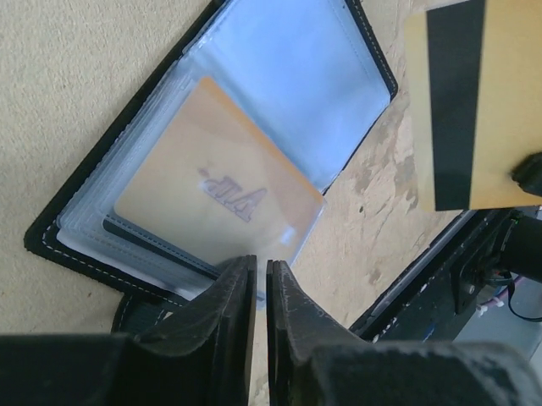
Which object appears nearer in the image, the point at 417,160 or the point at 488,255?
the point at 417,160

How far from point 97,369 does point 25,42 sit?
0.10 meters

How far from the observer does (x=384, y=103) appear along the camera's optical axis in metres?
0.19

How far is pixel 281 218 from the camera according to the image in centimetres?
16.1

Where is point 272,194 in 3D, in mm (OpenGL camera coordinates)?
(1, 3, -154)

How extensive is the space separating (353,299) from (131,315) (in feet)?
0.52

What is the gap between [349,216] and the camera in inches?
8.58

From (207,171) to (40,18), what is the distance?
0.06 m

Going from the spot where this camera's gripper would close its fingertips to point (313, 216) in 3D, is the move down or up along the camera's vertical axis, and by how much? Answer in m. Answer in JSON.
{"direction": "up", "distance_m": 0.019}

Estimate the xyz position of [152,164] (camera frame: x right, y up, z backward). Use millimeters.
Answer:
(-38, 12, -116)

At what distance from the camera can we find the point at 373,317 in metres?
0.29

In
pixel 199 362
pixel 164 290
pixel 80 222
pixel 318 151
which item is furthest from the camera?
pixel 318 151

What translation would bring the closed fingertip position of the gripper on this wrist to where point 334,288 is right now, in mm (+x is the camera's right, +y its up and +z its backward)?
(45, -29, -83)

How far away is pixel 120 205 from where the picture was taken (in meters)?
0.11

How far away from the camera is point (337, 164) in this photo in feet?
0.61

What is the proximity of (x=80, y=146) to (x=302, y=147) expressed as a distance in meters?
0.09

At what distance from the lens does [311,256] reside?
0.21m

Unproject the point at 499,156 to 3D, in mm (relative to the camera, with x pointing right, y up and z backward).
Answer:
(74, 15, -115)

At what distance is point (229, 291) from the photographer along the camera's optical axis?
0.10m

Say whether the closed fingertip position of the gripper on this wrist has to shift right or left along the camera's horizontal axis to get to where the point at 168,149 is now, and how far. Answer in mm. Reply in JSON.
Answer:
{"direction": "left", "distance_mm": 29}

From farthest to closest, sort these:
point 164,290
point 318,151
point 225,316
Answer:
point 318,151, point 164,290, point 225,316

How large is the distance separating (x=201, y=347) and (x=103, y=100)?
89 millimetres

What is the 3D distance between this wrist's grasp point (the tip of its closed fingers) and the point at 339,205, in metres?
0.08

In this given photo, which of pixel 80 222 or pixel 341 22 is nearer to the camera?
pixel 80 222

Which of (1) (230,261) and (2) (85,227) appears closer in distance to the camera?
(2) (85,227)

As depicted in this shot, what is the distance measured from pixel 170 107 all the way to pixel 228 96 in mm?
22

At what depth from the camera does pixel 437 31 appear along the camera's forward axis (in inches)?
3.47
